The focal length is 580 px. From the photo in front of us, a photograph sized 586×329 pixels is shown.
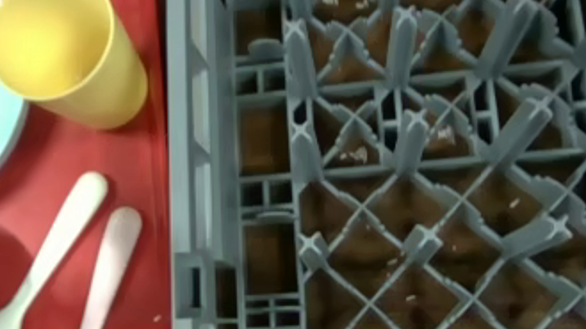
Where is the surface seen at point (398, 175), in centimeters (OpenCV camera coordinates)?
(5.9, 0.7, 33.7)

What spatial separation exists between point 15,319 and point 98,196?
9.6 cm

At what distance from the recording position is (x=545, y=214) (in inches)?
12.45

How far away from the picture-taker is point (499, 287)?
328mm

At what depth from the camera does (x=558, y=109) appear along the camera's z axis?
1.096 ft

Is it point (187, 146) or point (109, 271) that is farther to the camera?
point (109, 271)

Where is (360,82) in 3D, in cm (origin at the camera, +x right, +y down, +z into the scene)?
(3.9, -4.8, 35.5)

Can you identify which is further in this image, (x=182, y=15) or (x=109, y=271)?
(x=109, y=271)

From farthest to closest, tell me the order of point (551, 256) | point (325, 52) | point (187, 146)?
point (325, 52) → point (551, 256) → point (187, 146)

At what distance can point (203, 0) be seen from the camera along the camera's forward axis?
0.318m

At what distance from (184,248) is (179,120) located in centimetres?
6.1

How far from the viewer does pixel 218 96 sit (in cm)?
33.5

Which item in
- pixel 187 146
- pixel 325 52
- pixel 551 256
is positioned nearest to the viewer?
pixel 187 146

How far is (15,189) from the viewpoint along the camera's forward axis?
37.9cm

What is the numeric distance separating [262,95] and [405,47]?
9.4cm

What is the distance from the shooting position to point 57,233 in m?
0.361

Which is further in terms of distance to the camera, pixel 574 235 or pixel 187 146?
pixel 574 235

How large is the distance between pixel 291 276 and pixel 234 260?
3.7 cm

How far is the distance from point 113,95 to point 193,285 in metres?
0.130

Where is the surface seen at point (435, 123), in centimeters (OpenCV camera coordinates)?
(8.0, -2.3, 33.9)

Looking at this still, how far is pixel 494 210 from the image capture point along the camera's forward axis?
1.116 ft

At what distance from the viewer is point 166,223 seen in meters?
0.350

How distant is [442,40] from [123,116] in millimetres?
201
